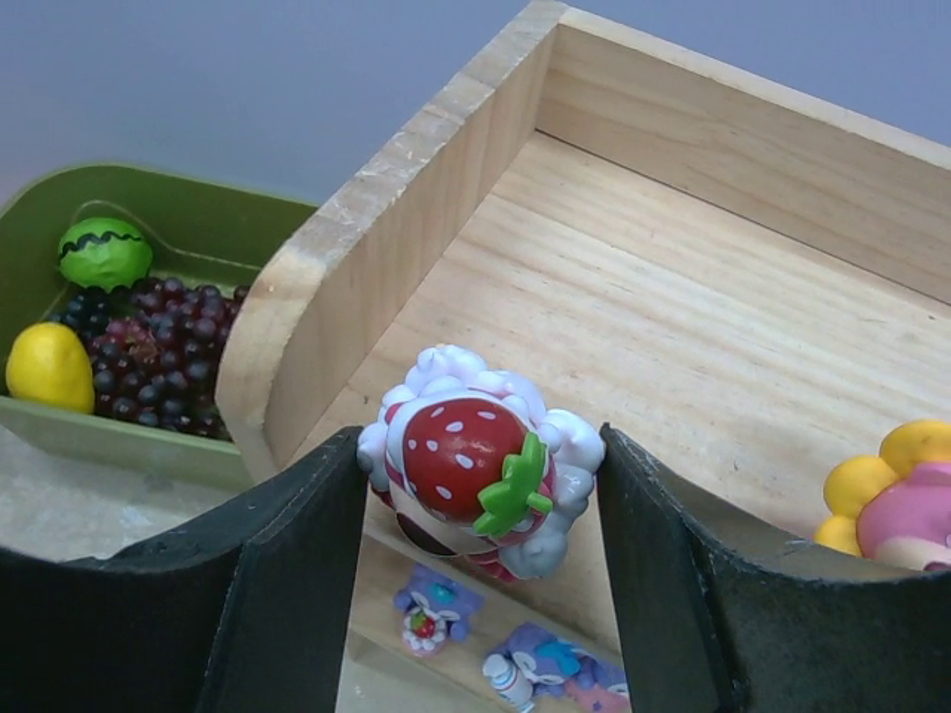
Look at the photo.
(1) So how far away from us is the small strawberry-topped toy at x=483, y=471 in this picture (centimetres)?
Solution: 11.3 centimetres
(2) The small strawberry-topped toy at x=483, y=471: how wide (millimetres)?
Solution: 52 millimetres
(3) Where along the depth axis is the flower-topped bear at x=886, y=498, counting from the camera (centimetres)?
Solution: 13.7 centimetres
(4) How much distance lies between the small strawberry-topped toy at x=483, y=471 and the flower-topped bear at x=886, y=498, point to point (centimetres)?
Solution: 9.9 centimetres
